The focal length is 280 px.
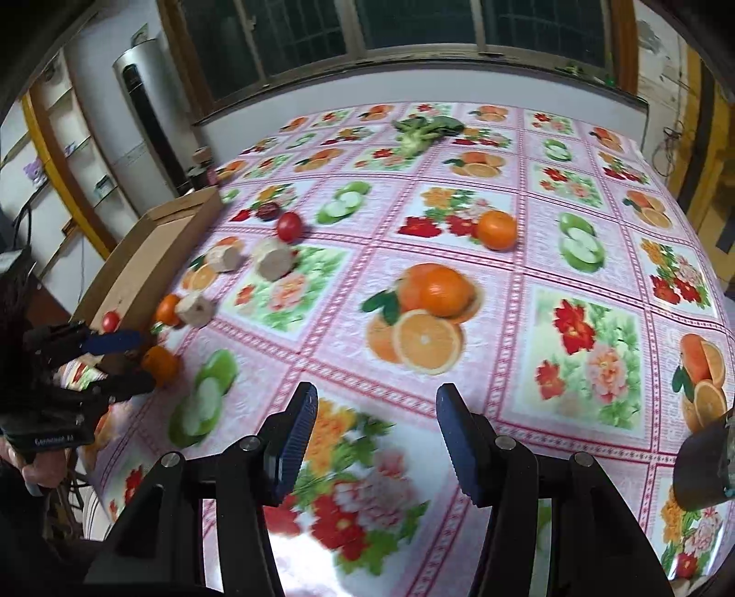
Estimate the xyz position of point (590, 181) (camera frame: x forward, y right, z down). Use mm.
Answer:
(261, 285, -178)

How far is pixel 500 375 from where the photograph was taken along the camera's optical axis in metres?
0.153

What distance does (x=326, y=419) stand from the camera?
0.515 feet

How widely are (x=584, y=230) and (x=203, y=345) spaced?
366mm

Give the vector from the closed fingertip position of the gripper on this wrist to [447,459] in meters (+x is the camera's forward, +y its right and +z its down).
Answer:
(0.001, 0.037, 0.039)

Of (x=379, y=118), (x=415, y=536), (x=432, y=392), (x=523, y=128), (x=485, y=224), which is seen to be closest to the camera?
(x=415, y=536)

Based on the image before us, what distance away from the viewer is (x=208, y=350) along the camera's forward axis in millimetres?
205

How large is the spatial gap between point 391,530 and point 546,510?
8.1 cm

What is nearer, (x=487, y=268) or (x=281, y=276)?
(x=487, y=268)

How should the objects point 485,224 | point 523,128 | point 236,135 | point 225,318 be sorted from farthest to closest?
point 236,135 → point 523,128 → point 225,318 → point 485,224

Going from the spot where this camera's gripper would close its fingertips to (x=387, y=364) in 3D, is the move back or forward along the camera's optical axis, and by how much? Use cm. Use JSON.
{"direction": "forward", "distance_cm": 4.2}

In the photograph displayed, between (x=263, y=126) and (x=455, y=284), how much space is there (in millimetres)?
1883

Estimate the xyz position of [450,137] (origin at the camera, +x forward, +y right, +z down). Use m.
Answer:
(0.380, 0.122, -0.287)

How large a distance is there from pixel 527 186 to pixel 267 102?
5.652 feet

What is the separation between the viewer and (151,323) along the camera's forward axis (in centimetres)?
24.3

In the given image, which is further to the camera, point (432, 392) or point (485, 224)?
point (485, 224)

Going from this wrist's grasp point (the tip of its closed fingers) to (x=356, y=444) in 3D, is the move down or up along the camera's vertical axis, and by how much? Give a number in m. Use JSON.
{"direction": "down", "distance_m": 0.035}

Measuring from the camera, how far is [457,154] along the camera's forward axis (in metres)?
0.335

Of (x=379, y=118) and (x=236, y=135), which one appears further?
(x=236, y=135)

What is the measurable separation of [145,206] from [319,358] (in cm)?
240.0

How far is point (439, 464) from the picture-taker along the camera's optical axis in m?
0.130

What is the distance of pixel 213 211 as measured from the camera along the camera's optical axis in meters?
0.340

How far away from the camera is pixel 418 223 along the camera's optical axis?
24.8 cm

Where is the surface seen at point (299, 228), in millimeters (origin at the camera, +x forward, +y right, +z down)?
(257, -73, -84)

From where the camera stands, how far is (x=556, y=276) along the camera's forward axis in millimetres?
186

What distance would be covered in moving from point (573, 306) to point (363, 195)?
0.239m

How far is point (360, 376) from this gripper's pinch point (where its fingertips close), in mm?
42
